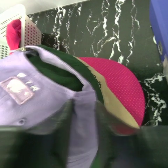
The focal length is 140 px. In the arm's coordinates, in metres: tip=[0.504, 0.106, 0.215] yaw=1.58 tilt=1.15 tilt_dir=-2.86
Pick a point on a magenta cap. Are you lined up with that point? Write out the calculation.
Magenta cap: pixel (118, 80)
Spot straight below the gripper: (83, 103)
Offset right in the image: about 0.019 m
Offset up in the image: about 0.039 m
Image right, in the arm's axes = (cos(yaw), sin(yaw)) = (cos(1.58), sin(1.58)) = (-0.009, 1.000)
Image up, in the arm's axes = (-sin(yaw), cos(yaw)) = (-1.000, -0.009)
Move = offset right * image right + offset up * image up = 0.019 * (-0.009, 1.000) + 0.039 * (-1.000, -0.009) = (-0.039, 0.019) m
Goal = tip + move = (0.504, 0.106) + (-0.039, 0.019) = (0.465, 0.125) m
Distance to move = sqrt((-0.039)^2 + 0.019^2) = 0.043 m
Lined up (within 0.02 m)? 0.043 >= 0.02, so no
